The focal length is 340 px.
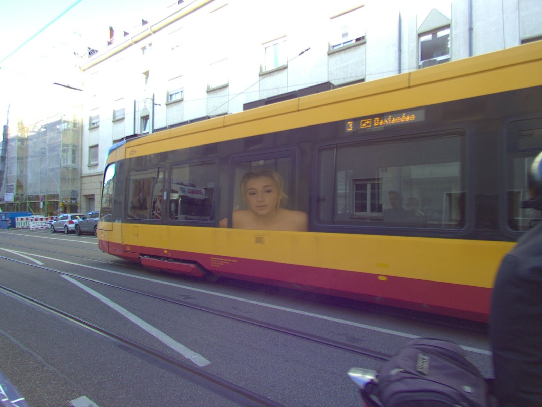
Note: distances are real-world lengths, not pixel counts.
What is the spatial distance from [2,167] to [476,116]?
46500 millimetres

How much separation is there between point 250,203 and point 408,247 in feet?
8.55

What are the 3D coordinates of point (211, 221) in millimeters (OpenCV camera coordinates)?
(-1135, 332, 6384)

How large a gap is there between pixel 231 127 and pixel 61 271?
19.0ft

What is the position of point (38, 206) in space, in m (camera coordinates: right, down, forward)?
(-25.88, 0.36, 36.57)

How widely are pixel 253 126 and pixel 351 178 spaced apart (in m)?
2.03

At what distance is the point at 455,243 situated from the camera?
395cm

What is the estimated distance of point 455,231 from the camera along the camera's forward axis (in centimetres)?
394

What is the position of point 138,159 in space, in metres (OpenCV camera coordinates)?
(-3.20, -1.02, 8.04)

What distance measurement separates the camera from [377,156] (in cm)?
681

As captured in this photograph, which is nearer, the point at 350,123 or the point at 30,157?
the point at 350,123

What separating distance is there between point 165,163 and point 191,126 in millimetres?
1071

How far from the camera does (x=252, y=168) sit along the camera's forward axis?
5802 mm

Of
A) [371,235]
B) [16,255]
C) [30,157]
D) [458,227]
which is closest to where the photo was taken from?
[458,227]

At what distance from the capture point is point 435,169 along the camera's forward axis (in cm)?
419

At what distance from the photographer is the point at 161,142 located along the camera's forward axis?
7462 mm

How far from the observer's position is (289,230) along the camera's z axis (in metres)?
5.29

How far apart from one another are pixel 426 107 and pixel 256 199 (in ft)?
9.71

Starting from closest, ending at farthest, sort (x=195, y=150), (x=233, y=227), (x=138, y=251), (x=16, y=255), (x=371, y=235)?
1. (x=371, y=235)
2. (x=233, y=227)
3. (x=195, y=150)
4. (x=138, y=251)
5. (x=16, y=255)

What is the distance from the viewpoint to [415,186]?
4.40 m

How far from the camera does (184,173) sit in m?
6.97

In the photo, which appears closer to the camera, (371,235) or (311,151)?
(371,235)
